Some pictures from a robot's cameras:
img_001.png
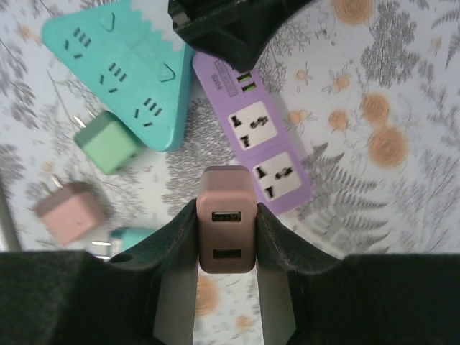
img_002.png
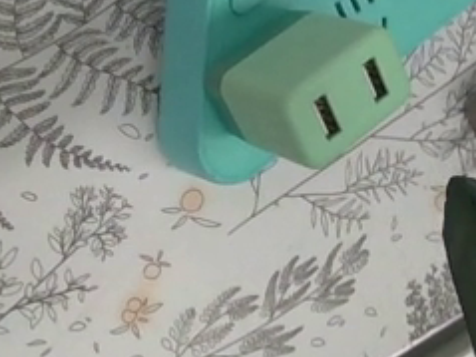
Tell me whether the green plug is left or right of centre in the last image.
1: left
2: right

2

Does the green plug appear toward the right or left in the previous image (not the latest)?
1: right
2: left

2

